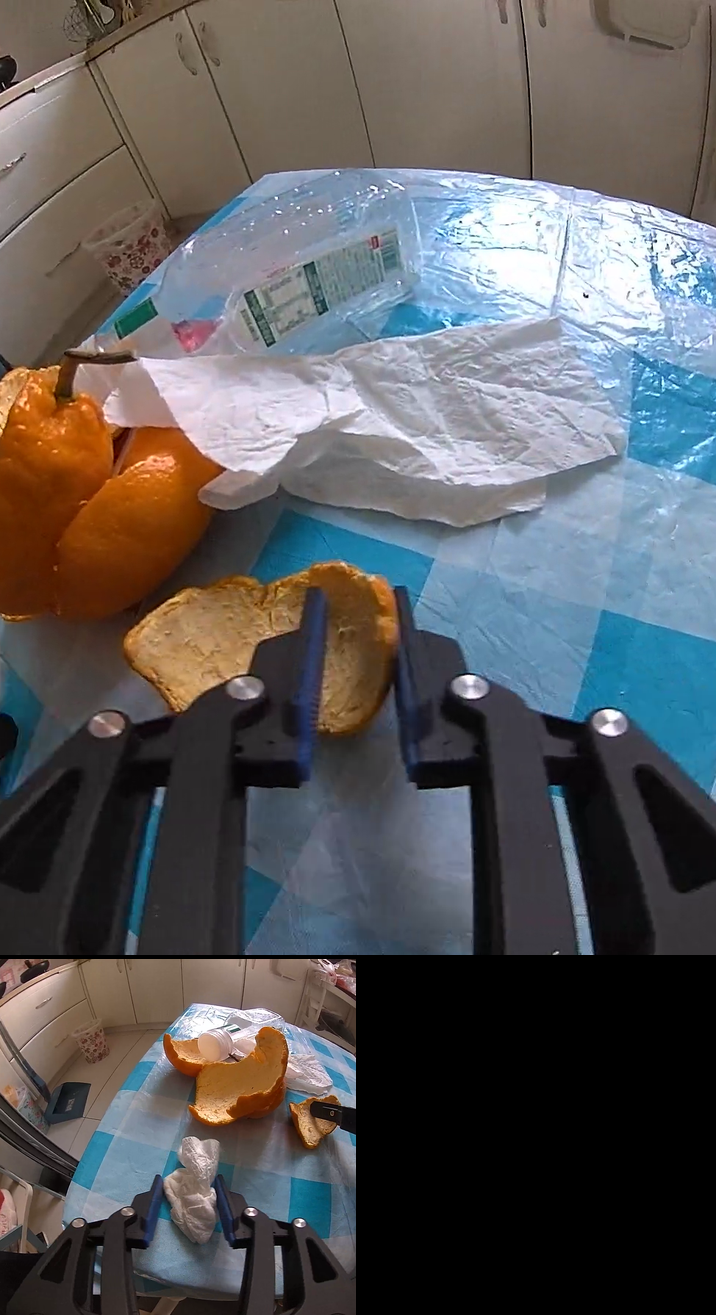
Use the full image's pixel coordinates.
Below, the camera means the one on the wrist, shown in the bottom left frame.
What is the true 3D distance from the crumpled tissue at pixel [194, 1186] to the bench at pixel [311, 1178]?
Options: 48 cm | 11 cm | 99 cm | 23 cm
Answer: 11 cm
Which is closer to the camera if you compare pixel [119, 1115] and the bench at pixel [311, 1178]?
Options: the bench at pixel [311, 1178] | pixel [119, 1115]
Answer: the bench at pixel [311, 1178]
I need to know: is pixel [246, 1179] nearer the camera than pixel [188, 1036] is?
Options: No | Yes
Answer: Yes
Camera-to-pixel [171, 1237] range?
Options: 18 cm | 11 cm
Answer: 11 cm
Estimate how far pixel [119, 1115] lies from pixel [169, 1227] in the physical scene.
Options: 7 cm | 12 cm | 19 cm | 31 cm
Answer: 12 cm
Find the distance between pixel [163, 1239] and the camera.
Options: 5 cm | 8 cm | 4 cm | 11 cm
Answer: 11 cm
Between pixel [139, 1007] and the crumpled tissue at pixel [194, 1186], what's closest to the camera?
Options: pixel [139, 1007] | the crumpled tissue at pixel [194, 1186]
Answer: the crumpled tissue at pixel [194, 1186]
